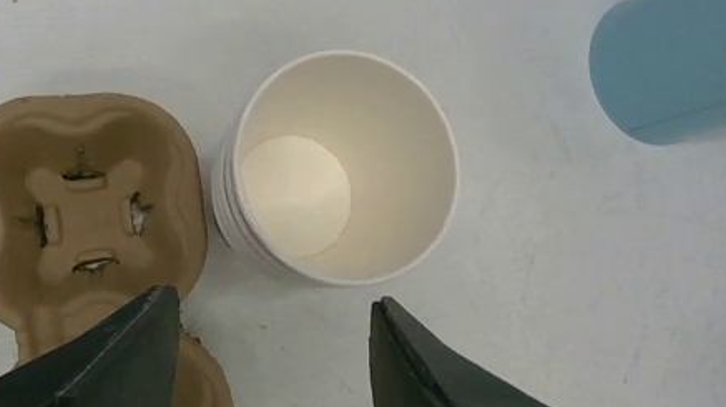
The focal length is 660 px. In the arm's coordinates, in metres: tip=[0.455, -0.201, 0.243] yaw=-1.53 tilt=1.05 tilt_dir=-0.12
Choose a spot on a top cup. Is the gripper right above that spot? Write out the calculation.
Top cup: at (336, 178)
Spot straight below the gripper: (184, 316)
Gap right in the picture ≈ 0.067 m
Gap up in the picture ≈ 0.068 m
Picture right, in the arm's axes = (cos(yaw), sin(yaw)) = (cos(-1.53), sin(-1.53)) = (0.041, -0.999)
Picture up, in the arm's axes = (-sin(yaw), cos(yaw)) = (0.999, 0.041)
Move = gap right · picture right + gap up · picture up = 0.067 · (0.041, -0.999) + 0.068 · (0.999, 0.041) = (0.071, -0.064) m
Target = tip + move = (0.455, -0.201) + (0.071, -0.064) = (0.526, -0.265) m
Length of the move = √(0.071² + (-0.064)²) = 0.096 m
Lined up (within 0.02 m)? 0.096 ≥ 0.02, so no
